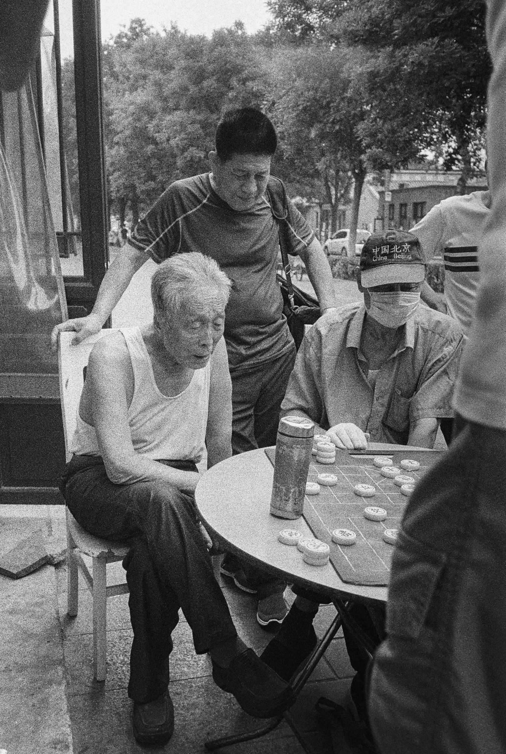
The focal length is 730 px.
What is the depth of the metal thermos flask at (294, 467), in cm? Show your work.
Edges: (297, 416), (286, 518)
True size ≈ 24.1 cm
Size in the image = √((297 − 286)² + (518 − 416)²) = 103 px
Depth = focal length × true size ÷ size in the image = 730 × 24.1 ÷ 103 = 170.8 cm
